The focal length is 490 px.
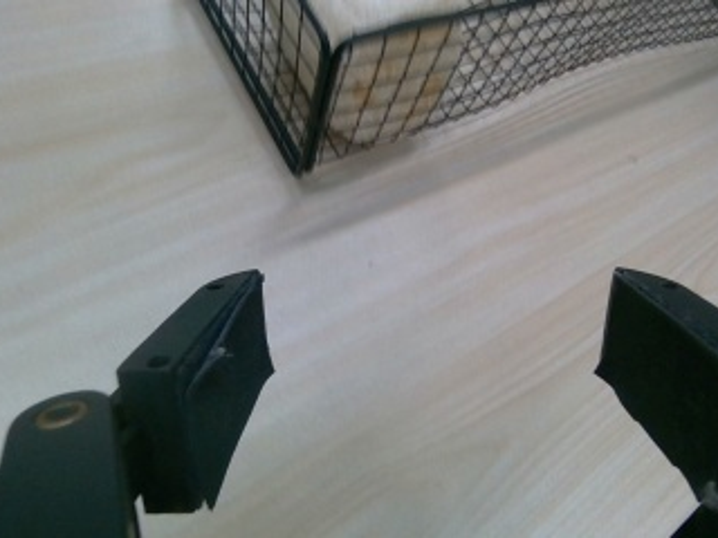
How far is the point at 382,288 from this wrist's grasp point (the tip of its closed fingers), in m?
0.095

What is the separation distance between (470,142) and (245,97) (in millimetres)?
111

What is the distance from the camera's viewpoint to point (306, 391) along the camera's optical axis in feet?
0.608

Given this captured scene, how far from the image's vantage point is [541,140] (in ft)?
0.847

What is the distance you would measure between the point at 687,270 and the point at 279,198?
0.217 m

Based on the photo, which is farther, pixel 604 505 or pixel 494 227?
pixel 494 227

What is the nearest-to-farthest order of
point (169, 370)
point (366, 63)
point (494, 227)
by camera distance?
point (169, 370), point (366, 63), point (494, 227)

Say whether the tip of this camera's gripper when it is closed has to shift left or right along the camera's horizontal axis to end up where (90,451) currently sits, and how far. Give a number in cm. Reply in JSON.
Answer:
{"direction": "left", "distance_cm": 4.8}

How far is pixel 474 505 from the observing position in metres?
0.184

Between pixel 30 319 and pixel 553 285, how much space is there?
21.3 centimetres

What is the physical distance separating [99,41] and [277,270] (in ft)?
0.422

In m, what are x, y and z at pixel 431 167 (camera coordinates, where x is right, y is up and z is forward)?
(0.036, 0.050, 0.235)

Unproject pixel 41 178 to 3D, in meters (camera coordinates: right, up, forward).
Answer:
(-0.120, 0.034, 0.191)

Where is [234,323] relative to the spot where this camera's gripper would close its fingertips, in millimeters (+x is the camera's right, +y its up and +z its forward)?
(-37, -2, -30)

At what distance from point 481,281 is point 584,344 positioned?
57 millimetres

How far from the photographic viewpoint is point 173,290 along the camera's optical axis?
0.615 ft

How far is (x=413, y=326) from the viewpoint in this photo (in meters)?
0.204

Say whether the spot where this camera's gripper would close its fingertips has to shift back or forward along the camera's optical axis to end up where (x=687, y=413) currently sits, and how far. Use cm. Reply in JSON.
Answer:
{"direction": "back", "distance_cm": 4.2}

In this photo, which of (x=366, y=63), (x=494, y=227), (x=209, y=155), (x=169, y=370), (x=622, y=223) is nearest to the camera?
(x=169, y=370)

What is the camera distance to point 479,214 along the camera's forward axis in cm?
23.2

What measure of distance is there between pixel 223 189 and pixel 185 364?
0.490 ft

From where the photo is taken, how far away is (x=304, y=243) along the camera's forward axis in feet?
0.676

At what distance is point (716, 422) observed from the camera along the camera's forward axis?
0.214 feet

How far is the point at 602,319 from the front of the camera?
0.227m

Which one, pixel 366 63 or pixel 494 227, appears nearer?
pixel 366 63

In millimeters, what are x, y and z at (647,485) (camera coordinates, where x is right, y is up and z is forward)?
(125, -94, 202)

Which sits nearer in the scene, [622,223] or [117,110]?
[117,110]
